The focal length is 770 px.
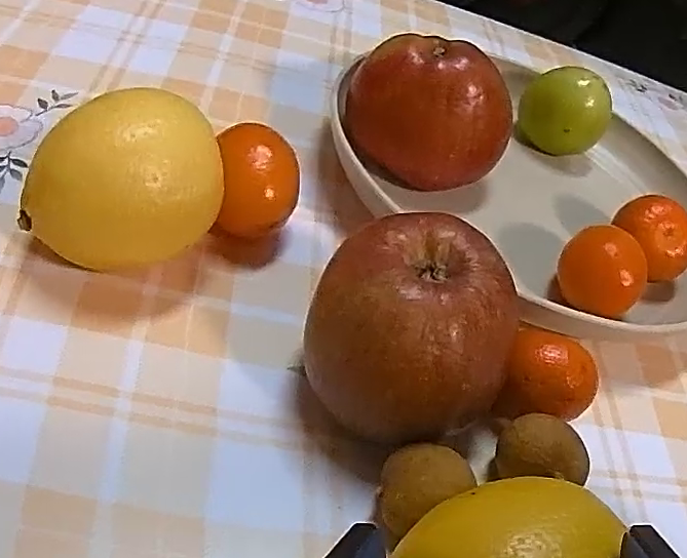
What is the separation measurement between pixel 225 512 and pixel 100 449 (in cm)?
3.8

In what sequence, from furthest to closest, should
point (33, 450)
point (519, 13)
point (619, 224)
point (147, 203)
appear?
1. point (519, 13)
2. point (619, 224)
3. point (147, 203)
4. point (33, 450)

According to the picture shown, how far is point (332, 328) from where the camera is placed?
20.3cm

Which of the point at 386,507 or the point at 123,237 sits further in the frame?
the point at 123,237

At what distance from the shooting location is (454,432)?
211 mm

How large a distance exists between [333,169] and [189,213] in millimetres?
106

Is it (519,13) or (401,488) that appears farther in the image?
(519,13)

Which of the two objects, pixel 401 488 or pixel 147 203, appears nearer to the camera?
pixel 401 488

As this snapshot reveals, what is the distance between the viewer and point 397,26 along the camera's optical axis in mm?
457

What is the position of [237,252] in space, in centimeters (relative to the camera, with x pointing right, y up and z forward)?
(-3.7, 0.9, 26.9)

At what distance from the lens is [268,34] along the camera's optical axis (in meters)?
0.395

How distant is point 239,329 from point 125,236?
0.160ft

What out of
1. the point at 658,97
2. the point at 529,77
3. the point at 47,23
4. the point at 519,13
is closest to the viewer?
the point at 47,23

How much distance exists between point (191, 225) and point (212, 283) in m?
0.029

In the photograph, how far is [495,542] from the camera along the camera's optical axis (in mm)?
138

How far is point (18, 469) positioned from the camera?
0.186 metres

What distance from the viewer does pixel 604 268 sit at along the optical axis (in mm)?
279

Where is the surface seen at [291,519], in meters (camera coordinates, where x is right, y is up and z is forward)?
(-0.015, -0.064, 0.200)

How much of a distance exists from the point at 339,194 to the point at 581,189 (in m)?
0.132

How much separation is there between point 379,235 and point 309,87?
0.177 meters

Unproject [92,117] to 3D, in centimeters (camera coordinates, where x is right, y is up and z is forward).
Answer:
(-7.6, 4.8, 21.7)

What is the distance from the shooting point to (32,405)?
0.201 meters

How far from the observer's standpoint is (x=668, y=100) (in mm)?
535
